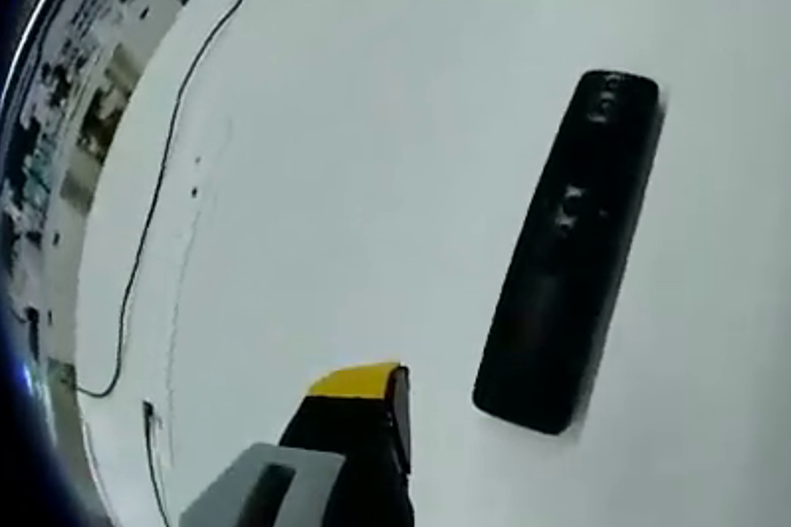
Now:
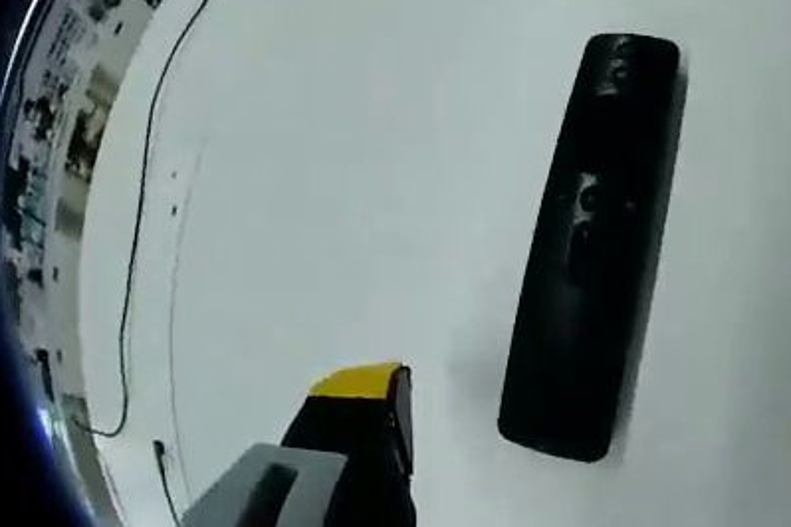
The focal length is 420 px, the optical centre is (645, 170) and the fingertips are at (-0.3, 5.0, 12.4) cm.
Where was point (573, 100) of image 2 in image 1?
[564, 124]
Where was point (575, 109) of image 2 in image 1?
[565, 132]
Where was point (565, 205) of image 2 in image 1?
[550, 210]
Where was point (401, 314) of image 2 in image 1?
[396, 312]
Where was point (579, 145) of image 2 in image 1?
[566, 162]
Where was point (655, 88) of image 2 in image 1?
[634, 118]
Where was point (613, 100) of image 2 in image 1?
[599, 126]
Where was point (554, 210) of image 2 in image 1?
[539, 215]
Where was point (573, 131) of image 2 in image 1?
[562, 150]
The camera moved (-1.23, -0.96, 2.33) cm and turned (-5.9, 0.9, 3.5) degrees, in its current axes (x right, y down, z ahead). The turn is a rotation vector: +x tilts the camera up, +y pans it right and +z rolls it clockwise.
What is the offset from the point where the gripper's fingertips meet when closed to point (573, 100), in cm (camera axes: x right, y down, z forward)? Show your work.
Same point in image 1: (564, 124)
Lens distortion: small
Corrected for the turn = (564, 124) rotated by (5.9, -0.9, -3.5) degrees = (552, 85)
Disparity in x = 552 - 573 = -21 px
Pixels from centre = 552 - 645 = -93 px
Depth = (focal length * move right - pixels from centre * move ahead) / disparity = (420 * (-1.23) - (-93) * 2.33) / (-21) = (-516.6 - (-216.69)) / (-21) = -299.91 / (-21) = 14.3 cm
Right of the camera = (x - centre x) * depth / focal length = (573 - 645) * 14.3 / 420 = -2.5 cm
Down from the camera = (y - centre y) * depth / focal length = (100 - 170) * 14.3 / 420 = -2.4 cm
Offset = (right, down, depth) - fingertips = (-2.5, -2.4, 14.3) - (-0.3, 5.0, 12.4) = (-2.2, -7.4, 1.9) cm
Would closing now pinch that exact spot? no
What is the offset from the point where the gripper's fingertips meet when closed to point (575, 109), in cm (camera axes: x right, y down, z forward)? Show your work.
Same point in image 1: (565, 132)
Lens distortion: small
Corrected for the turn = (565, 132) rotated by (5.9, -0.9, -3.5) degrees = (553, 93)
Disparity in x = 553 - 575 = -22 px
Pixels from centre = 553 - 645 = -92 px
Depth = (focal length * move right - pixels from centre * move ahead) / disparity = (420 * (-1.23) - (-92) * 2.33) / (-22) = (-516.6 - (-214.36)) / (-22) = -302.24 / (-22) = 13.7 cm
Right of the camera = (x - centre x) * depth / focal length = (575 - 645) * 13.7 / 420 = -2.3 cm
Down from the camera = (y - centre y) * depth / focal length = (109 - 170) * 13.7 / 420 = -2.0 cm
Offset = (right, down, depth) - fingertips = (-2.3, -2.0, 13.7) - (-0.3, 5.0, 12.4) = (-2.0, -7.0, 1.3) cm
Would closing now pinch that exact spot? no
